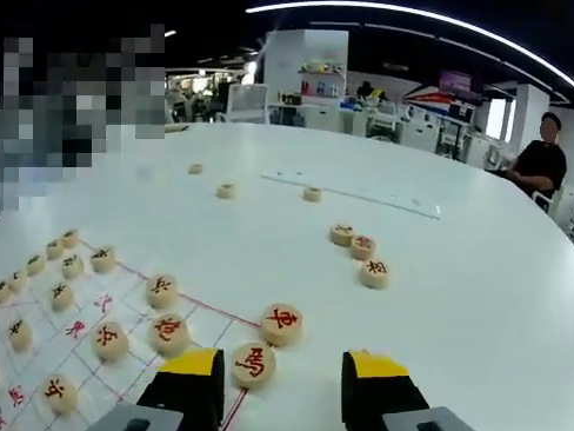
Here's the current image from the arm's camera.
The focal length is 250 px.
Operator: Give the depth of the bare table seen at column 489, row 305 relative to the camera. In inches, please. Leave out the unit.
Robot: 6.6
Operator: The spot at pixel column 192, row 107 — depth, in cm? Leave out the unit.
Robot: 436.1
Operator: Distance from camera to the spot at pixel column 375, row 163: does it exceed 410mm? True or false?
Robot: true
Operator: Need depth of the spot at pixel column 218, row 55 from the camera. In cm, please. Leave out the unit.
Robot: 432.3
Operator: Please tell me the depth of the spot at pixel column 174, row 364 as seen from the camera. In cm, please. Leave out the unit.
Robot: 7.8
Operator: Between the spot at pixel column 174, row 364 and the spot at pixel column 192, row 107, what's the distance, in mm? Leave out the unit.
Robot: 5154
